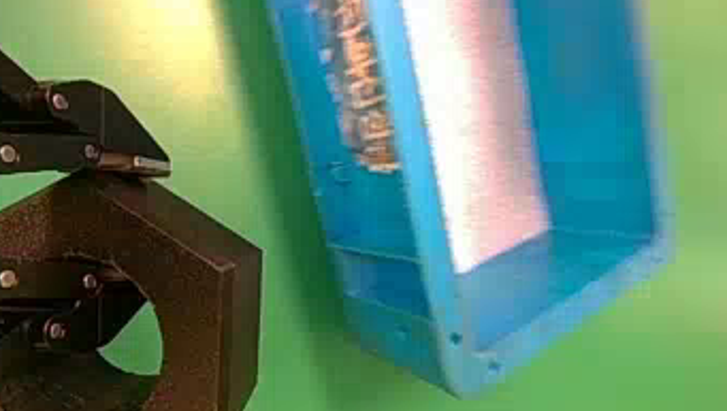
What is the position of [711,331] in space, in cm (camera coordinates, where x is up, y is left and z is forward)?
(-16.7, -46.0, 60.9)

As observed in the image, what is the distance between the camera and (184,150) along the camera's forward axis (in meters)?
0.262

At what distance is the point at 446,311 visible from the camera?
0.228 m

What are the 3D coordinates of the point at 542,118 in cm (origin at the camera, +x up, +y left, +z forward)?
(7.3, -15.0, 39.0)

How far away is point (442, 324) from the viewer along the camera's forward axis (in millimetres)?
226

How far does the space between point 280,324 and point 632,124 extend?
0.936ft

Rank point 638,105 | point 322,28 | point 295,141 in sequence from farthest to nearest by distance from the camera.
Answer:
point 638,105, point 295,141, point 322,28

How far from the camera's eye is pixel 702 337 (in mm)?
597

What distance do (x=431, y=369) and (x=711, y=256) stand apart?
553 millimetres

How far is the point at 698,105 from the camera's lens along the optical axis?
580 millimetres

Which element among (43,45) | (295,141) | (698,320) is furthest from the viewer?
(698,320)

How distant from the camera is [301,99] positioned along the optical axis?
0.283 metres

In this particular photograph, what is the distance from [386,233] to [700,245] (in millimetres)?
524

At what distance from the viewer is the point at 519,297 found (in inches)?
11.76

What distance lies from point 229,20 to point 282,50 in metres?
0.035

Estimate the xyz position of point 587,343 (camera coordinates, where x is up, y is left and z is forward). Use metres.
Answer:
(-0.141, -0.227, 0.466)

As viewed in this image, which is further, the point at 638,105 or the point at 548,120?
the point at 548,120

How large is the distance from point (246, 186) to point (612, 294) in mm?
252

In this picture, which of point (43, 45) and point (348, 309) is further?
point (348, 309)

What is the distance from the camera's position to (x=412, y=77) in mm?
214

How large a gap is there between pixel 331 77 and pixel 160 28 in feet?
0.323

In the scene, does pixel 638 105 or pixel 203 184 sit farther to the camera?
pixel 638 105

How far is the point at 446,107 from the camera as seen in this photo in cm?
35.0
